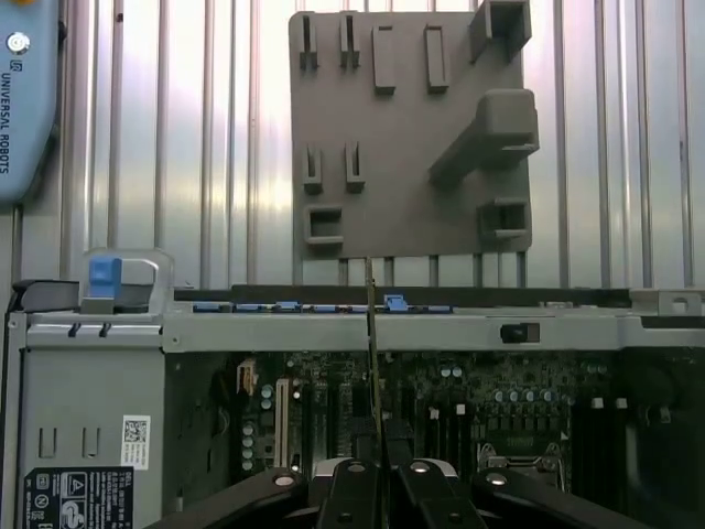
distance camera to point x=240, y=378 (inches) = 12.9
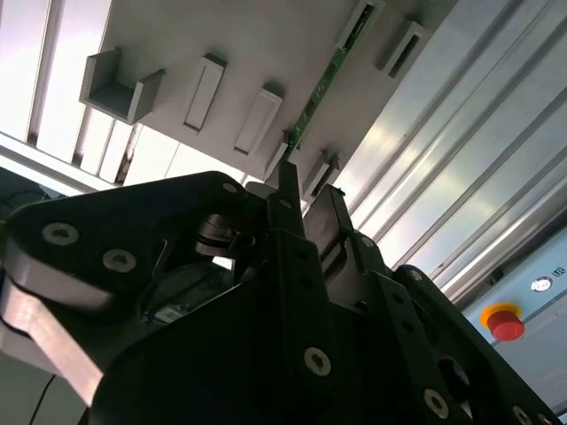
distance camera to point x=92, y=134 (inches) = 11.8
